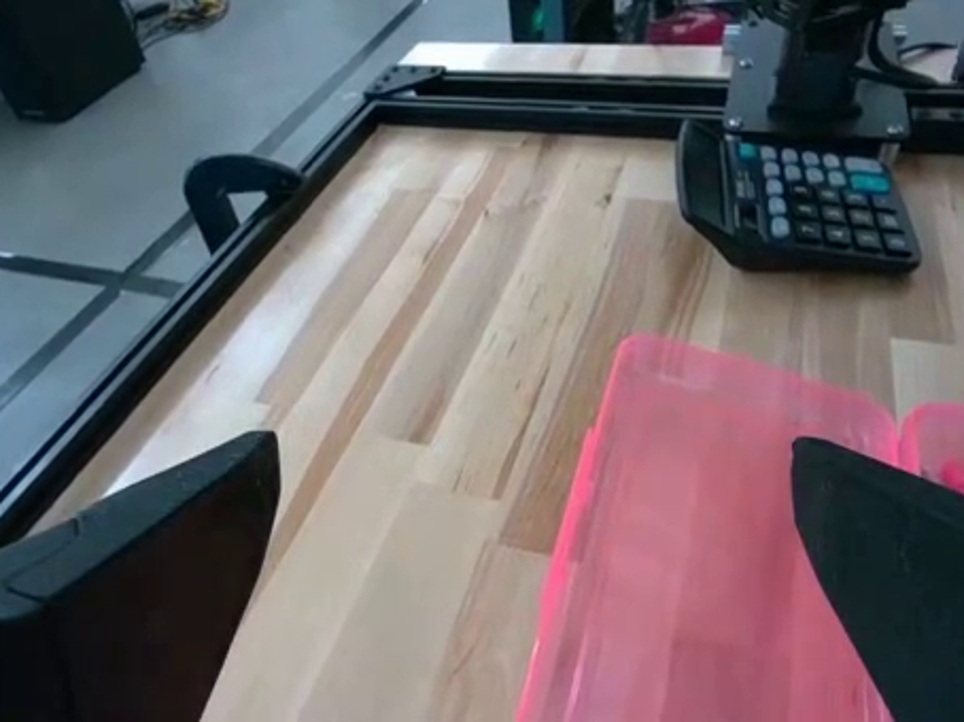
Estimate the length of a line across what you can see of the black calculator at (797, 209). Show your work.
Actual span ≈ 13.9 cm
Edge pixels: (677, 188), (911, 230)
Span in the image = sqrt((911 - 677)^2 + (230 - 188)^2) = 238 px
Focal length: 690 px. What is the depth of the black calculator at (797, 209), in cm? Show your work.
Distance from the camera = focal length * actual span / span in the image = 690 * 13.9 / 238 = 40.3 cm
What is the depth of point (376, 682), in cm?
27.0
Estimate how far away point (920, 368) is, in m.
0.35
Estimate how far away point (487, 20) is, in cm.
313.1
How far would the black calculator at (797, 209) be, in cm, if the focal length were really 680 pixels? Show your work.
Distance from the camera = focal length * actual span / span in the image = 680 * 13.9 / 238 = 39.7 cm
